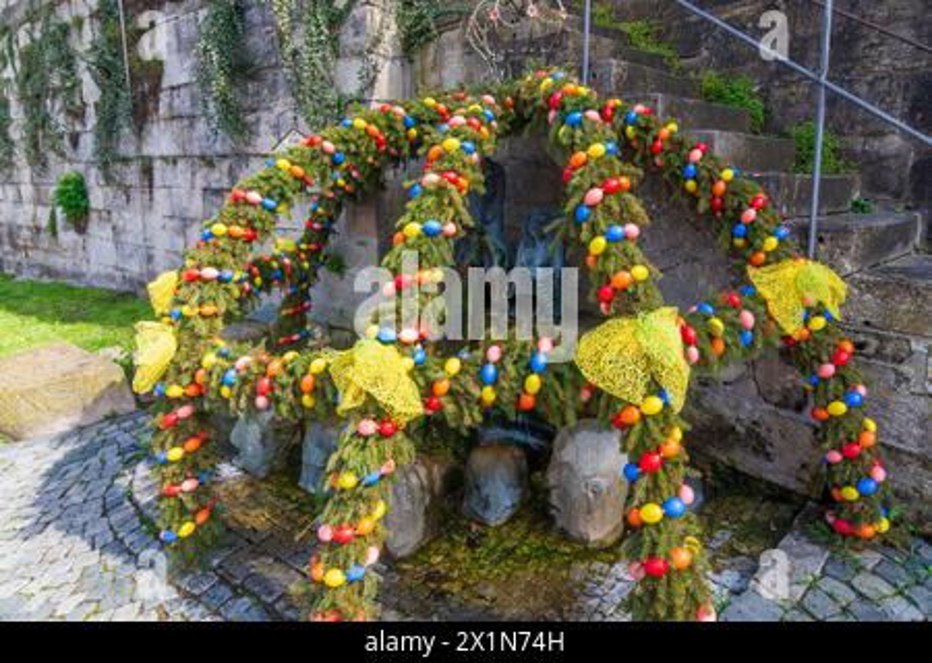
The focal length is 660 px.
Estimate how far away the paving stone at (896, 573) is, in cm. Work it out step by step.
Endpoints: (872, 570), (920, 579)
Real span ≈ 21.0 cm
Apparent span = √((920 - 872)² + (579 - 570)²) = 49 px
Depth = focal length × real span / apparent span = 660 × 21.0 / 49 = 282.9 cm
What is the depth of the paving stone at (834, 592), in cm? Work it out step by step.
Endpoints: (821, 578), (852, 601)
Real span ≈ 16.0 cm
Apparent span = √((852 - 821)² + (601 - 578)²) = 39 px
Depth = focal length × real span / apparent span = 660 × 16.0 / 39 = 270.8 cm
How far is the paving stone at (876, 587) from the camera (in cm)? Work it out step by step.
Endpoints: (855, 576), (888, 597)
Real span ≈ 16.4 cm
Apparent span = √((888 - 855)² + (597 - 576)²) = 39 px
Depth = focal length × real span / apparent span = 660 × 16.4 / 39 = 277.5 cm
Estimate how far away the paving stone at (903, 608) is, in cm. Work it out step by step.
Endpoints: (880, 602), (925, 619)
Real span ≈ 19.3 cm
Apparent span = √((925 - 880)² + (619 - 602)²) = 48 px
Depth = focal length × real span / apparent span = 660 × 19.3 / 48 = 265.4 cm
